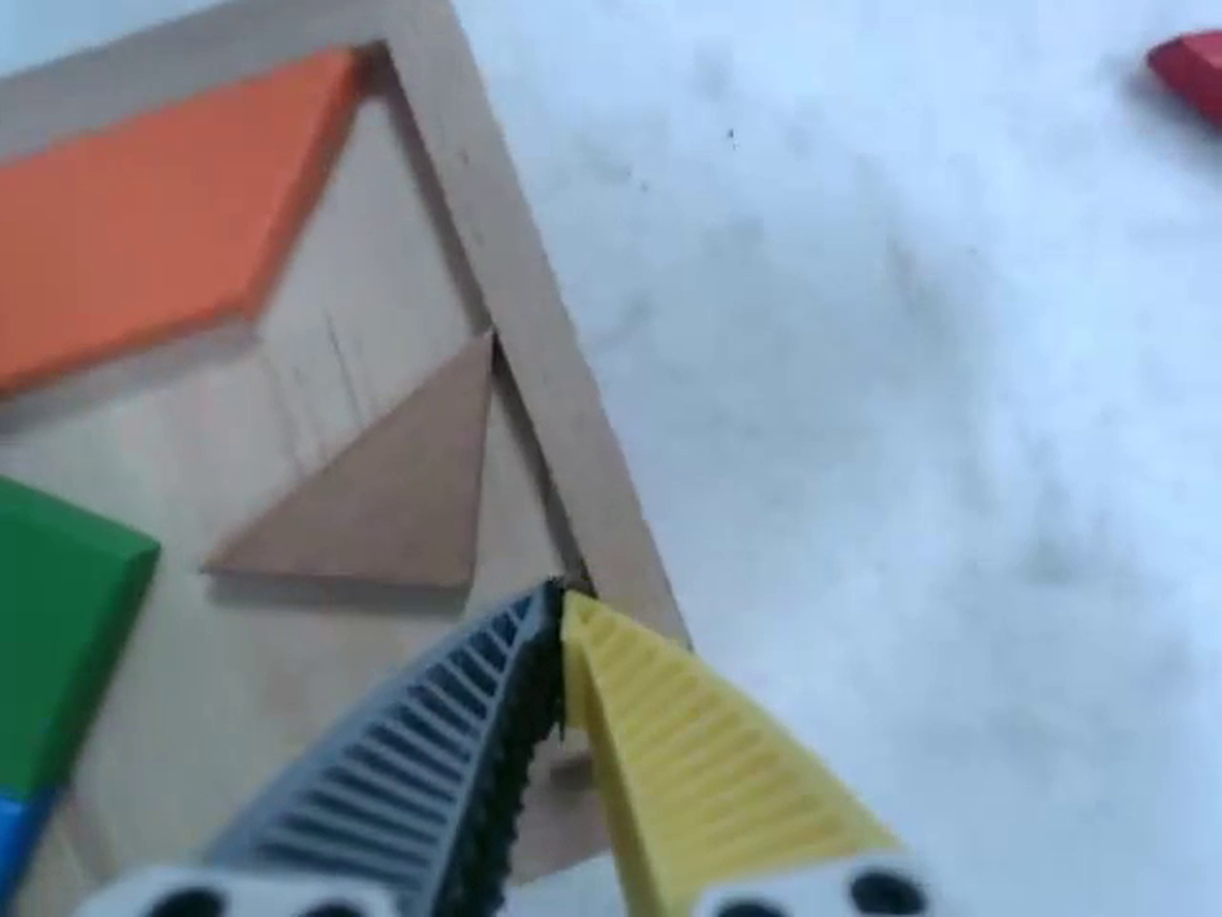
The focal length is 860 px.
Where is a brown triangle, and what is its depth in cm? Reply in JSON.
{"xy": [384, 497], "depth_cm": 12.1}
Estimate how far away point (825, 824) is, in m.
0.081
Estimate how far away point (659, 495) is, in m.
0.126
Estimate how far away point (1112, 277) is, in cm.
12.9
